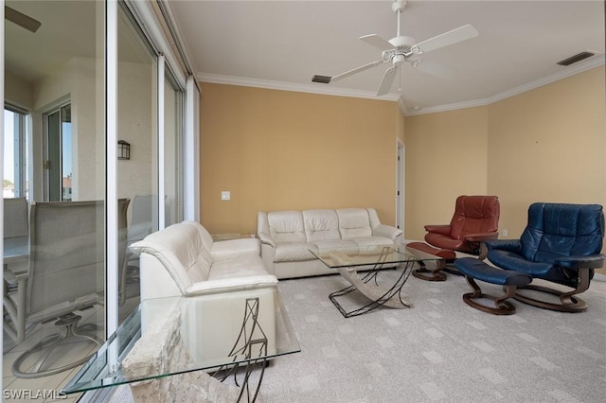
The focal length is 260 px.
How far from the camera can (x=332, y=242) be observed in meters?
3.75

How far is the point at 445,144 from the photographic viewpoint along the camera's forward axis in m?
5.44

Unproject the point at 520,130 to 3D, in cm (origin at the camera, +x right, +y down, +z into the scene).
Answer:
(369, -121, 447)

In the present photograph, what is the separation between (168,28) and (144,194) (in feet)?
5.20

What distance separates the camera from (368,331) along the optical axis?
7.18 ft

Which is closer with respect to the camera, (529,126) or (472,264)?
(472,264)

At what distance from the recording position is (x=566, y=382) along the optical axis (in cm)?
160

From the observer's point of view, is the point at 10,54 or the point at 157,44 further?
the point at 157,44

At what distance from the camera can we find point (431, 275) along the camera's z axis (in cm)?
358

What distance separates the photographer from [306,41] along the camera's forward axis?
9.96ft

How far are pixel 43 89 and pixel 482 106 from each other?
6.18 m

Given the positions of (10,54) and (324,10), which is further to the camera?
(324,10)

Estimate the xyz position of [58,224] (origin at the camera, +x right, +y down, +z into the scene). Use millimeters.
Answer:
(-1224, 116, 1317)

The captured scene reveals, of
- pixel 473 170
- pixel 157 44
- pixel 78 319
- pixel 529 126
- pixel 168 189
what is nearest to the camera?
pixel 78 319

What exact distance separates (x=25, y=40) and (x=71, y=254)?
1008mm

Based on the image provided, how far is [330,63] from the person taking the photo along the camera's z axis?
3.59m

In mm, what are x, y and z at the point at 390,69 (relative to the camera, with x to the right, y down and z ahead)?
(847, -1277, 2547)

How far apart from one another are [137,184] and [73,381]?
5.40 feet

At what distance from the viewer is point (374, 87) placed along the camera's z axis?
4.45 m

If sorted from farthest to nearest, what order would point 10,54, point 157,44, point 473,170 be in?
1. point 473,170
2. point 157,44
3. point 10,54

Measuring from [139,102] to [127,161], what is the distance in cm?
59

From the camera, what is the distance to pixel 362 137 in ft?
15.6

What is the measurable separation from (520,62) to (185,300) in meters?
4.83
